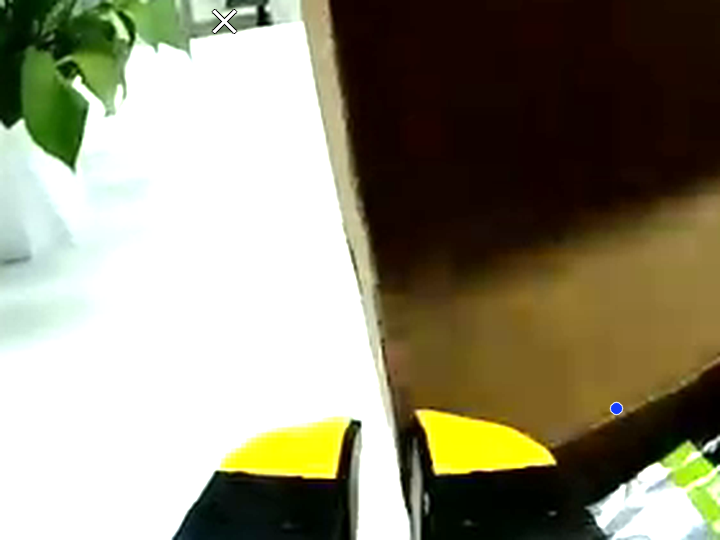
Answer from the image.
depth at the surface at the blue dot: 6.8 inches
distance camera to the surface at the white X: 111.0 inches
